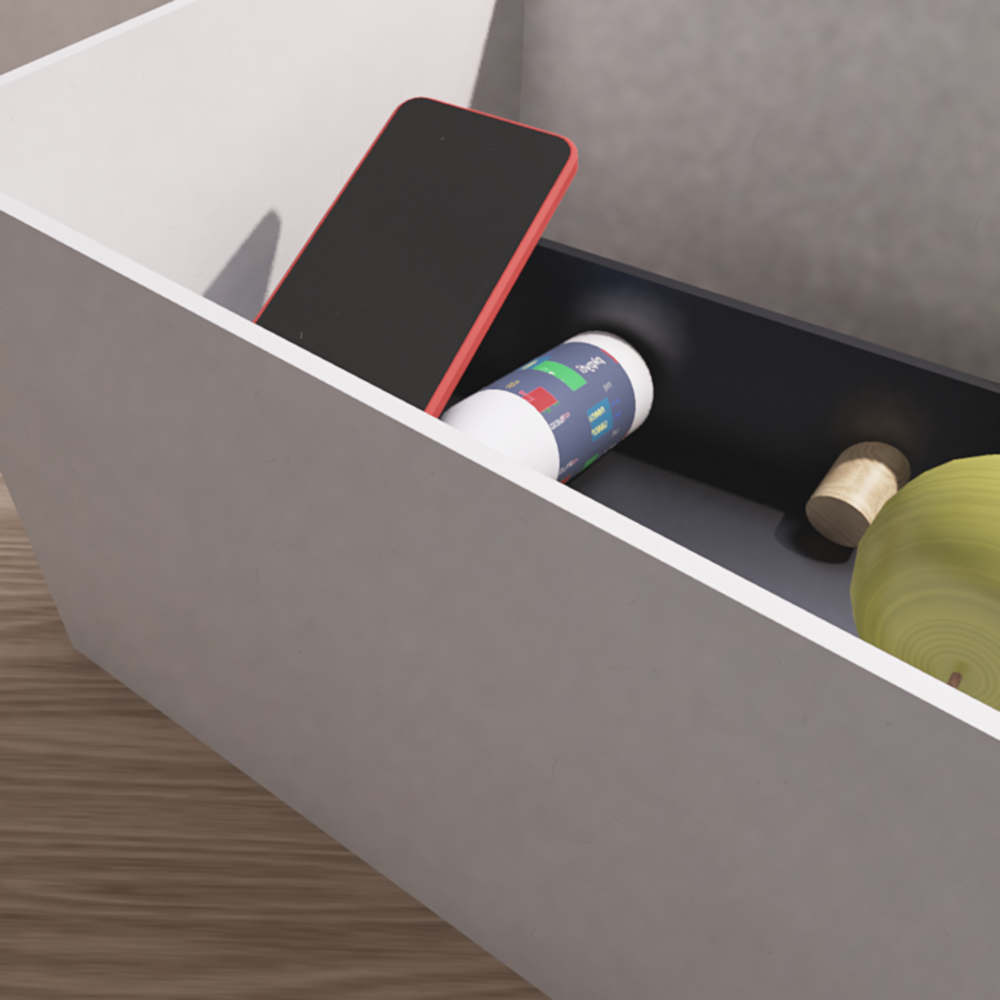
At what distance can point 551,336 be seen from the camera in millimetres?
468

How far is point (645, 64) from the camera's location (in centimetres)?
47.9

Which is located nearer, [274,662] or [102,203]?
[274,662]

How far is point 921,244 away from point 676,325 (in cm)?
10.7

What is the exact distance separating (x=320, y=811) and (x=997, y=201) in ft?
1.10

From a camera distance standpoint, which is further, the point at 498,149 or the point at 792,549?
the point at 792,549

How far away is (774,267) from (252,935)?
34.6 cm

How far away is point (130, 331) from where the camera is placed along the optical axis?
26.3 cm

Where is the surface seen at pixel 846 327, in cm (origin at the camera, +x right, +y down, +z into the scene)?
(15.3, -7.6, 49.7)

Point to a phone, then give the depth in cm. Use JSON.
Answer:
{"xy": [421, 248], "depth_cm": 35.9}

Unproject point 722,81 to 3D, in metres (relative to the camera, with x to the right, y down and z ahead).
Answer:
(0.092, -0.173, 0.462)

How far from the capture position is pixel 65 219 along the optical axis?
344 mm

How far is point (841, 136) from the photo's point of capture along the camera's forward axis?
1.463 feet

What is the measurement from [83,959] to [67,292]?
8.69 inches

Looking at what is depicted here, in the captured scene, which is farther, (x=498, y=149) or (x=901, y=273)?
(x=901, y=273)

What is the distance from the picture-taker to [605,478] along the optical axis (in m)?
0.46

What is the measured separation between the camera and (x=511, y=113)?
20.81 inches

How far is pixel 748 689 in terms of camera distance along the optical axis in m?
0.20
